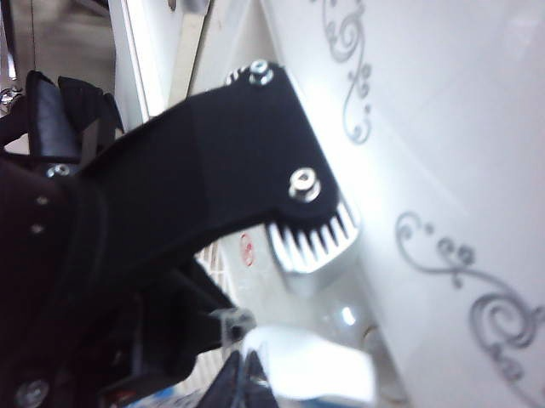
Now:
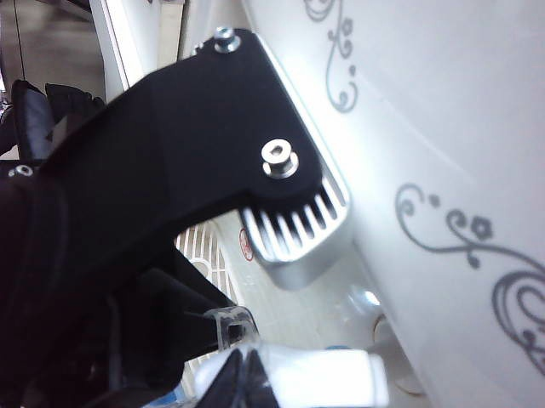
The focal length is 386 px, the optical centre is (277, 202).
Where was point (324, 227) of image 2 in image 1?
[337, 245]
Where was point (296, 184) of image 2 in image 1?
[318, 207]
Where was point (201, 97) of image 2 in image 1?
[237, 121]
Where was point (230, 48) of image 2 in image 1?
[263, 82]
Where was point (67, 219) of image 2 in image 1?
[107, 215]
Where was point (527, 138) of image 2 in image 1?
[508, 185]
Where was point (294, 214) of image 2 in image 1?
[313, 232]
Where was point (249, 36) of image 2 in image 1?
[280, 72]
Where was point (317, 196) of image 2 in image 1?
[333, 218]
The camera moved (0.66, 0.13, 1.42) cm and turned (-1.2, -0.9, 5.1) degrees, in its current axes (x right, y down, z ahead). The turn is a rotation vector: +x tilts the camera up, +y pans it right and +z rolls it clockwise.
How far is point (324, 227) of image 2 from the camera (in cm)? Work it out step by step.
In image 1: (337, 245)
Lens distortion: small
With the camera's turn undone = (337, 245) rotated by (1.2, 0.9, -5.1) degrees = (346, 231)
Shift in x = 346 - 324 = 22 px
Pixels from centre = 346 - 277 = 69 px
Depth = (focal length × move right - pixels from centre × move ahead) / shift = (386 × 0.66 - 69 × 1.42) / 22 = (254.76 - 97.98) / 22 = 156.78 / 22 = 7.1 cm
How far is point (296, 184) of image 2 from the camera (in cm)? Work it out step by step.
In image 1: (318, 207)
Lens distortion: small
With the camera's turn undone = (318, 207) rotated by (1.2, 0.9, -5.1) degrees = (324, 195)
Shift in x = 324 - 296 = 28 px
Pixels from centre = 324 - 277 = 47 px
Depth = (focal length × move right - pixels from centre × move ahead) / shift = (386 × 0.66 - 47 × 1.42) / 28 = (254.76 - 66.74) / 28 = 188.02 / 28 = 6.7 cm
